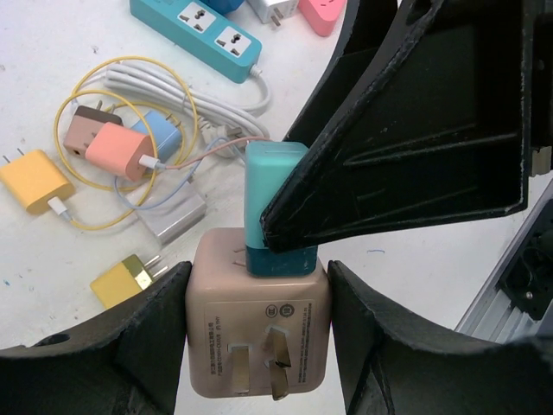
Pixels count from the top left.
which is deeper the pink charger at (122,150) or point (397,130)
The pink charger at (122,150)

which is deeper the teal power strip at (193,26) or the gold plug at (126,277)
The teal power strip

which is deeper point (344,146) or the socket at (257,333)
The socket at (257,333)

